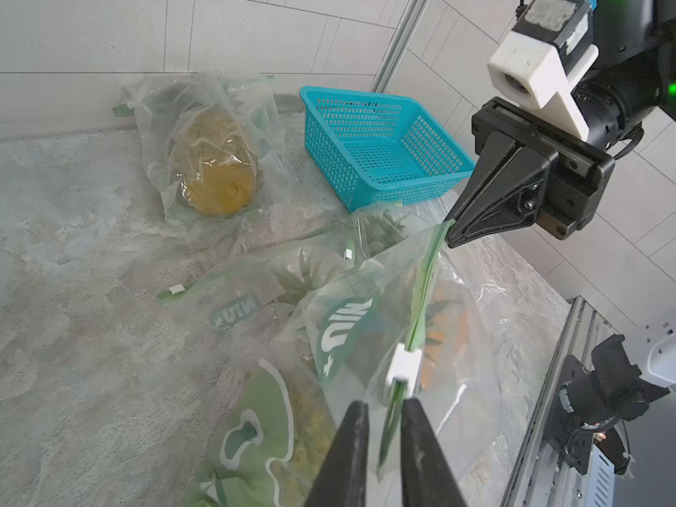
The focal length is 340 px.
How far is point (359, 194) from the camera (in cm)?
58.3
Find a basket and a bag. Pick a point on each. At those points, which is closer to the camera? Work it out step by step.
Basket: pixel (386, 154), depth ~ 81.4 cm
Bag: pixel (211, 133), depth ~ 41.7 cm
Depths: 41.7 < 81.4
Answer: bag
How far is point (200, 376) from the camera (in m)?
0.352
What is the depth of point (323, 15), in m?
0.665
